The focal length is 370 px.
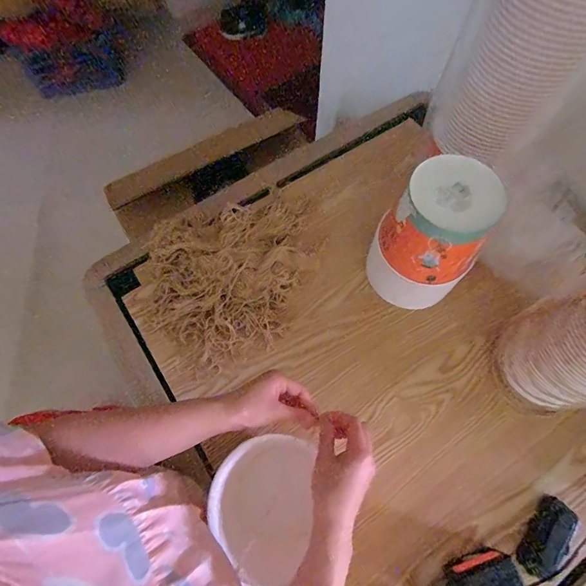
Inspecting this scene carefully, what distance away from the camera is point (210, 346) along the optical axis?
0.650 m

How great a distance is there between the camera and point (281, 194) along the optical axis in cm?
77.0

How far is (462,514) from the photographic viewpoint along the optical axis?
55.0 cm

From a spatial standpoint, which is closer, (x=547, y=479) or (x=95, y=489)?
(x=95, y=489)

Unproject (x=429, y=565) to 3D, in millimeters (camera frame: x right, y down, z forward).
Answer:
(191, 381, 517)

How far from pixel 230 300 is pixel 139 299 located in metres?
0.178

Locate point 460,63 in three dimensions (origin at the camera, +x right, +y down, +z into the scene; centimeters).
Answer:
(25.4, -34.9, 56.2)

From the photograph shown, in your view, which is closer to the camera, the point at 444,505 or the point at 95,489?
the point at 95,489

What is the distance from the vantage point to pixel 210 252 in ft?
2.182

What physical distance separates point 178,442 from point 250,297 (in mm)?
296

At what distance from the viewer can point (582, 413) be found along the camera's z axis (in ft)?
2.017

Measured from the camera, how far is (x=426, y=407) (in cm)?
61.6

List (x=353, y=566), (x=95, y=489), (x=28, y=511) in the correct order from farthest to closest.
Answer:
(x=353, y=566) > (x=95, y=489) > (x=28, y=511)

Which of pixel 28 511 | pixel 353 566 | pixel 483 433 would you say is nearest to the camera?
pixel 28 511

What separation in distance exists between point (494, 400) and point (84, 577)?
60.9cm

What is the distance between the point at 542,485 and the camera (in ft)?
1.873

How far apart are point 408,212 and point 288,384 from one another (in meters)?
0.285

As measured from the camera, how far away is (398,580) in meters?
0.515

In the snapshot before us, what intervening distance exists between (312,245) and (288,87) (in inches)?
10.87

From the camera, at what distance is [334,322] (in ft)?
2.206

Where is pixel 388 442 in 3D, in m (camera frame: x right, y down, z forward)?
(0.154, 0.241, 0.598)

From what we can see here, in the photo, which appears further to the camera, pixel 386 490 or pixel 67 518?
pixel 386 490

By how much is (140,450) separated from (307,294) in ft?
1.243
